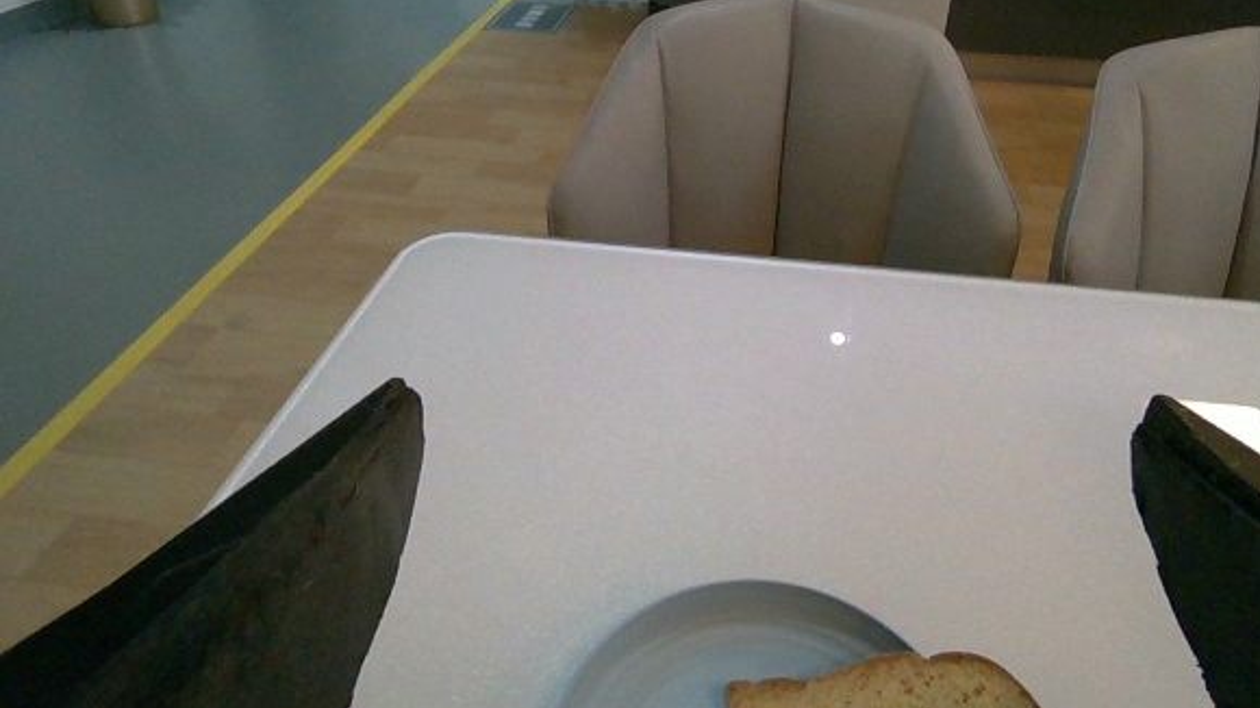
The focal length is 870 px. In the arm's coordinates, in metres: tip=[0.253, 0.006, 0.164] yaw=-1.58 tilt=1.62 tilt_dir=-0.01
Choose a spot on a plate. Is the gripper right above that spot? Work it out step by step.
Plate: at (650, 676)
Where the gripper would land: below the picture
Offset right in the picture ≈ -0.020 m
Offset up in the picture ≈ 0.209 m
Picture right, in the arm's axes = (cos(yaw), sin(yaw)) = (cos(-1.58), sin(-1.58)) = (-0.009, -1.000)
Picture up, in the arm's axes = (-sin(yaw), cos(yaw)) = (1.000, -0.009)
Move = offset right * picture right + offset up * picture up = -0.020 * (-0.009, -1.000) + 0.209 * (1.000, -0.009) = (0.209, 0.018) m
New position = tip + move = (0.253, 0.006) + (0.209, 0.018) = (0.462, 0.024) m
Distance to move = sqrt(0.209^2 + 0.018^2) = 0.210 m
Lined up (within 0.02 m)? 0.210 >= 0.02, so no
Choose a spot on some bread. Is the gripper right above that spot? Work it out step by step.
Bread: at (891, 702)
Where the gripper would land: below the picture
Offset right in the picture ≈ 0.092 m
Offset up in the picture ≈ 0.174 m
Picture right, in the arm's axes = (cos(yaw), sin(yaw)) = (cos(-1.58), sin(-1.58)) = (-0.009, -1.000)
Picture up, in the arm's axes = (-sin(yaw), cos(yaw)) = (1.000, -0.009)
Move = offset right * picture right + offset up * picture up = 0.092 * (-0.009, -1.000) + 0.174 * (1.000, -0.009) = (0.173, -0.094) m
New position = tip + move = (0.253, 0.006) + (0.173, -0.094) = (0.426, -0.088) m
Distance to move = sqrt(0.173^2 + (-0.094)^2) = 0.197 m
Lined up (within 0.02 m)? 0.197 >= 0.02, so no
